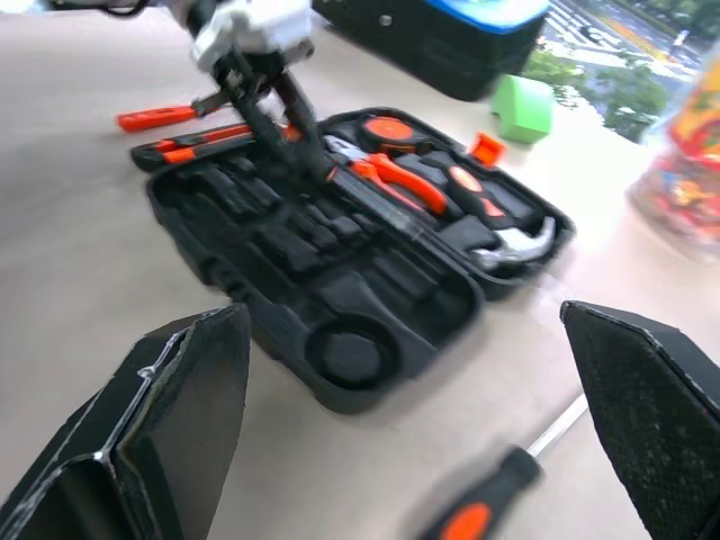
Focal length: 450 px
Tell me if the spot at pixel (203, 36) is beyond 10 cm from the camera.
Yes
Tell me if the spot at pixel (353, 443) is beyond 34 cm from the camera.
No
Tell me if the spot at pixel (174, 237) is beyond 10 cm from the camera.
Yes
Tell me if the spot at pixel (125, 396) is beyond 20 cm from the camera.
No
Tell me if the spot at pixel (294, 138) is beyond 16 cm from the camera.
Yes
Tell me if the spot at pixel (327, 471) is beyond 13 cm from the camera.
Yes
